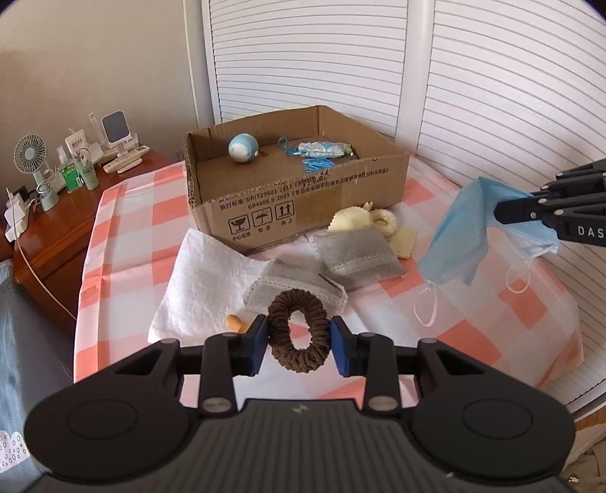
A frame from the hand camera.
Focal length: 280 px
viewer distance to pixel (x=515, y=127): 335 millimeters
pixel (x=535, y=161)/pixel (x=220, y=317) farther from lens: pixel (x=535, y=161)
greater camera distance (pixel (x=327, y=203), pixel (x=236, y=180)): pixel (x=236, y=180)
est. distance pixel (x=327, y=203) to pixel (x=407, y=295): 128 millimeters
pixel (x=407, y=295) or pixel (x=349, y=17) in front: pixel (x=407, y=295)
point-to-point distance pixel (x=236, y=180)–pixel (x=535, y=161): 496 millimeters
